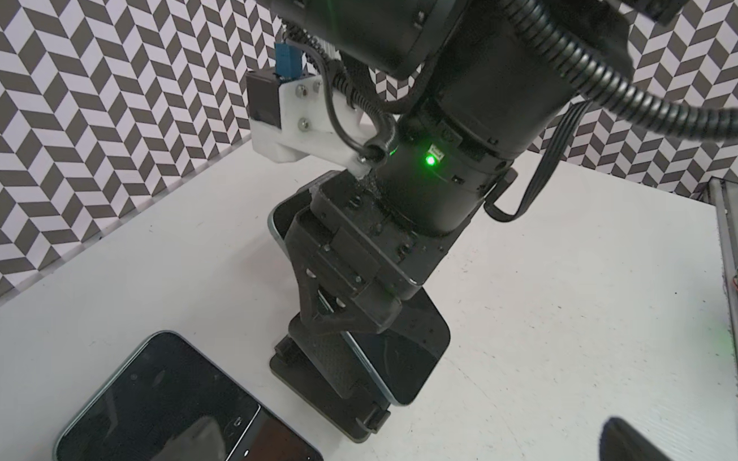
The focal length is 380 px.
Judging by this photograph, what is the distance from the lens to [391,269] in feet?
0.567

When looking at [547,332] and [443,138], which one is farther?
[547,332]

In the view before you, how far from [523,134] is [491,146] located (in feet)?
0.043

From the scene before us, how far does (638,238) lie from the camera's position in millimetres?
459

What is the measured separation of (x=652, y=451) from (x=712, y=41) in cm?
60.6

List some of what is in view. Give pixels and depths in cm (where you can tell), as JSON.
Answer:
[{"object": "black stand", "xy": [324, 373]}, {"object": "phone", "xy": [406, 360], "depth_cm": 25.3}]

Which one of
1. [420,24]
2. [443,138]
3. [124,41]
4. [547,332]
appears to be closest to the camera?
[420,24]

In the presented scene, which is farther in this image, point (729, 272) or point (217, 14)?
point (217, 14)

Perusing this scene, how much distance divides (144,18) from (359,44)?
1.634ft

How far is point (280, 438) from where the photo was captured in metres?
0.263

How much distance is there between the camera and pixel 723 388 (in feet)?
1.081

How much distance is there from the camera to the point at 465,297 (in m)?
0.415

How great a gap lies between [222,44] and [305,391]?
0.497 meters

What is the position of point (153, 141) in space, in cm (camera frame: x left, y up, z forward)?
(29.5, 11.5, 55.2)

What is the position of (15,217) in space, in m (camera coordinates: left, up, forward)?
(0.385, 0.014, 0.453)

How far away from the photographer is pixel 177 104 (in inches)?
22.25

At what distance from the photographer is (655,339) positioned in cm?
36.7

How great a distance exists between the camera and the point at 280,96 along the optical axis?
8.23 inches
